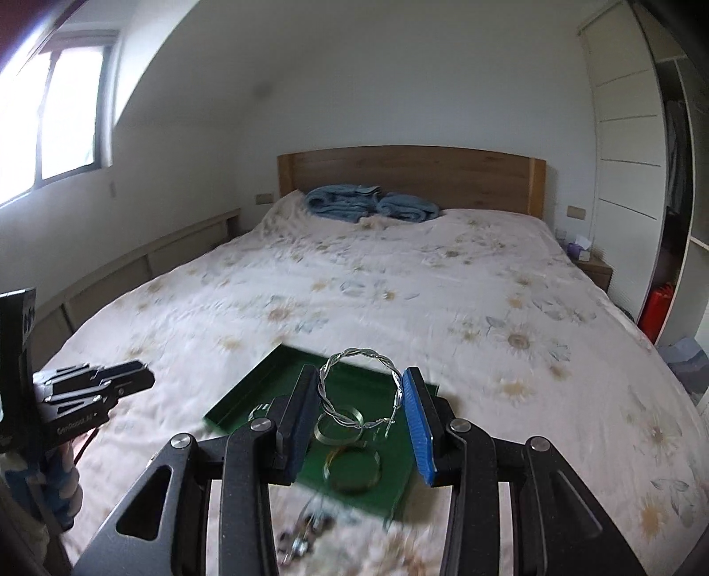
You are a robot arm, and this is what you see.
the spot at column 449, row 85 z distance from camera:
130.8 cm
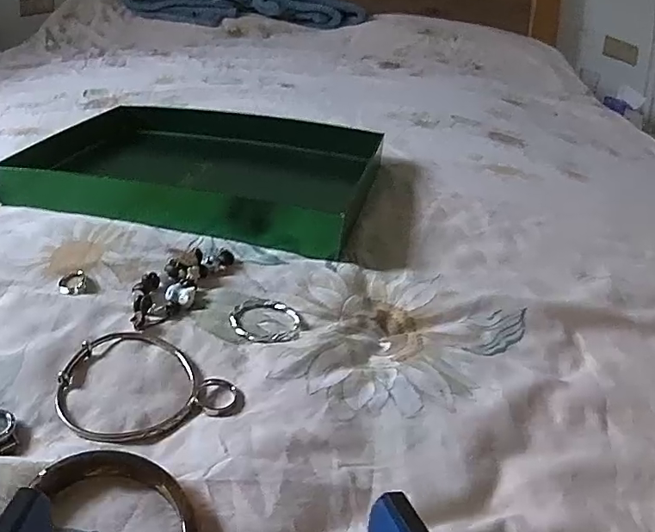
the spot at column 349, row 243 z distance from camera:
37.9 cm
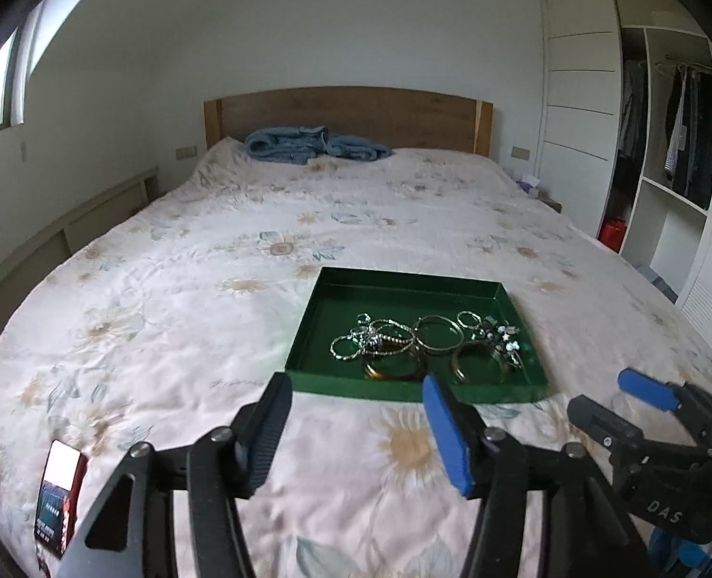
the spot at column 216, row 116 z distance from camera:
145.3 cm
